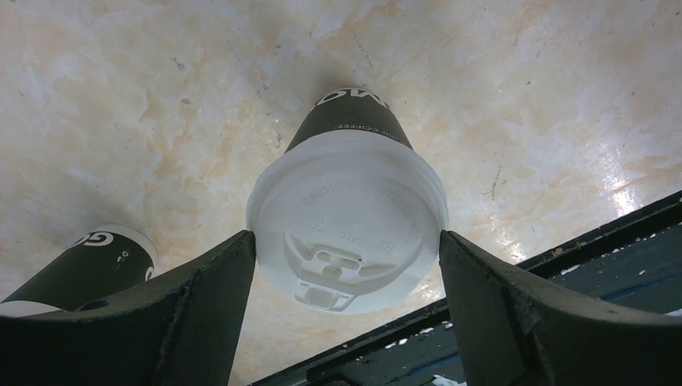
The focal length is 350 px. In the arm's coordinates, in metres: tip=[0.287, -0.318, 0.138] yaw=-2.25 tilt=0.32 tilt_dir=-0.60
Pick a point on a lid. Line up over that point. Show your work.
Lid: pixel (347, 208)
Spot straight below the gripper: (346, 238)
Offset right in the picture ~ 0.000 m
Offset up in the picture ~ 0.018 m
Picture right, in the arm's axes = (cos(yaw), sin(yaw)) = (cos(-2.25), sin(-2.25)) = (-0.628, -0.778)
Picture up, in the arm's axes = (-sin(yaw), cos(yaw)) = (0.778, -0.628)
Move = offset right * picture right + offset up * picture up = 0.000 * (-0.628, -0.778) + 0.018 * (0.778, -0.628) = (0.014, -0.011) m
Goal = tip + move = (0.287, -0.318) + (0.014, -0.011) = (0.301, -0.329) m
Length of the move = sqrt(0.014**2 + (-0.011)**2) = 0.018 m
Lined up before the move (within 0.02 m)? 0.018 < 0.02, so yes
